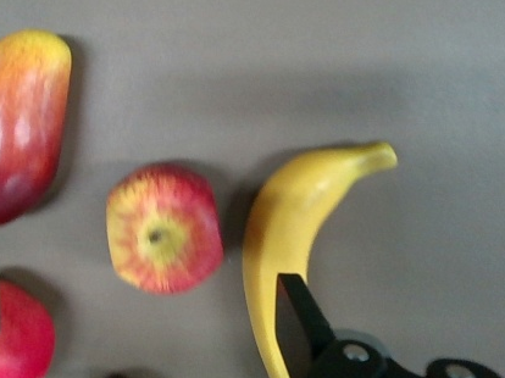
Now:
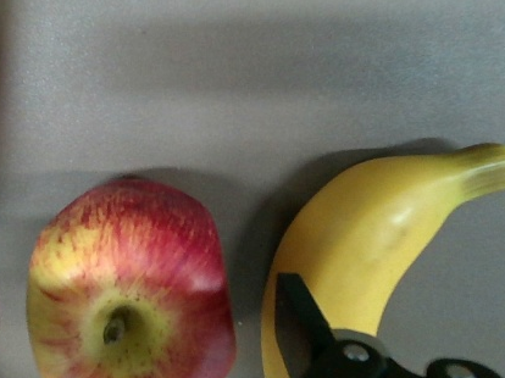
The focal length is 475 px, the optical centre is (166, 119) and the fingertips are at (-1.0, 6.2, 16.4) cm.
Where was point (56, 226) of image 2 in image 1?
[121, 184]
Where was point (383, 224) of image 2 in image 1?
[311, 189]
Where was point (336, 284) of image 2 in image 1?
[282, 223]
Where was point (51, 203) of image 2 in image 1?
[110, 179]
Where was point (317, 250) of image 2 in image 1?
[272, 204]
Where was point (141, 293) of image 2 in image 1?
[170, 216]
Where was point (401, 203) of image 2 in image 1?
[322, 177]
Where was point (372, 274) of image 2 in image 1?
[304, 217]
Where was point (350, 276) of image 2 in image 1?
[291, 218]
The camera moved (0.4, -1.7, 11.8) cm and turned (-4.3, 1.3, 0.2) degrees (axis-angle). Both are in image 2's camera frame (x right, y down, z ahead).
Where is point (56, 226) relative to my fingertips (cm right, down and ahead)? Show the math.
Match in image 1: (121, 184)
Lens distortion: small
Without the rotation = (121, 184) rotated by (4.3, -1.3, -0.2) degrees = (111, 148)
Parallax in y = 148 − 226 = -78 px
Pixels from centre = 148 − 119 = 29 px
Depth = (focal length × move down − pixels from centre × move ahead) / parallax = (475 × (-1.7) − 29 × 11.8) / (-78) = (-807.5 − 342.2) / (-78) = -1149.7 / (-78) = 14.7 cm
Right of the camera = (x − centre x) × depth / focal length = (56 − 166) × 14.7 / 475 = -3.4 cm
Down from the camera = (y − centre y) × depth / focal length = (226 − 119) × 14.7 / 475 = 3.3 cm
Offset = (right, down, depth) − fingertips = (-3.4, 3.3, 14.7) − (-1.0, 6.2, 16.4) = (-2.4, -2.9, -1.7) cm
If I closed now, would that point be between the fingertips? no
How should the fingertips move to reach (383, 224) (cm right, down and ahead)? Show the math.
Match in image 1: (311, 189)
Lens distortion: small
Without the rotation = (311, 189) rotated by (4.3, -1.3, -0.2) degrees = (298, 152)
Parallax in x = 298 − 383 = -85 px
Pixels from centre = 298 − 166 = 132 px
Depth = (focal length × move right − pixels from centre × move ahead) / parallax = (475 × 0.4 − 132 × 11.8) / (-85) = (190 − 1557.6) / (-85) = -1367.6 / (-85) = 16.1 cm
Right of the camera = (x − centre x) × depth / focal length = (383 − 166) × 16.1 / 475 = 7.4 cm
Down from the camera = (y − centre y) × depth / focal length = (224 − 119) × 16.1 / 475 = 3.6 cm
Offset = (right, down, depth) − fingertips = (7.4, 3.6, 16.1) − (-1.0, 6.2, 16.4) = (8.4, -2.6, -0.3) cm
If I closed now, would that point be between the fingertips? no
